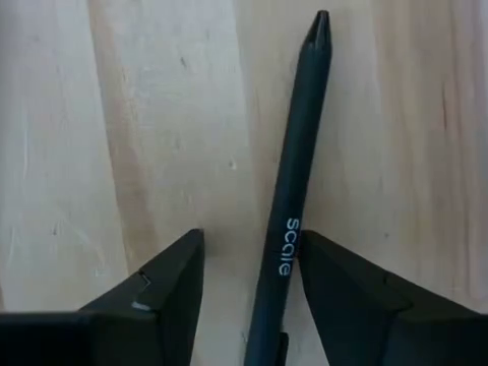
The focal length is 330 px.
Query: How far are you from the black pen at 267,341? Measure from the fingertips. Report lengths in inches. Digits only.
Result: 1.3
